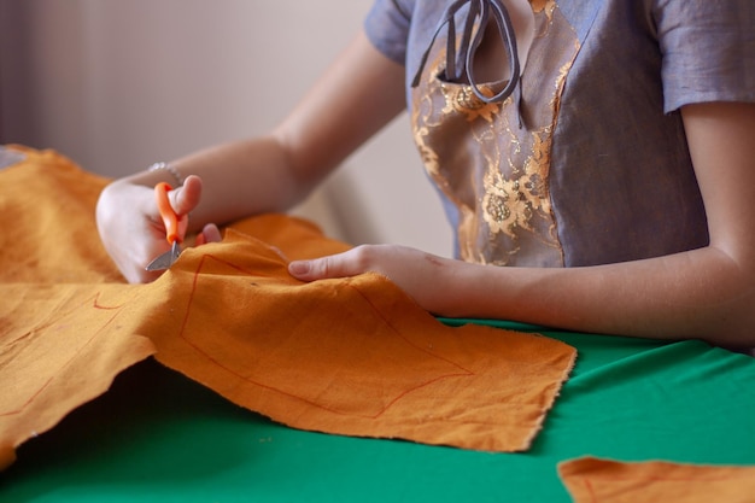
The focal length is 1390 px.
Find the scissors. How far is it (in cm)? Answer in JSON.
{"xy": [169, 229], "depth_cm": 145.4}
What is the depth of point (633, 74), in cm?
136.4
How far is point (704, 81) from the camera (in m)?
1.287
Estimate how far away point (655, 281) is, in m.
1.334
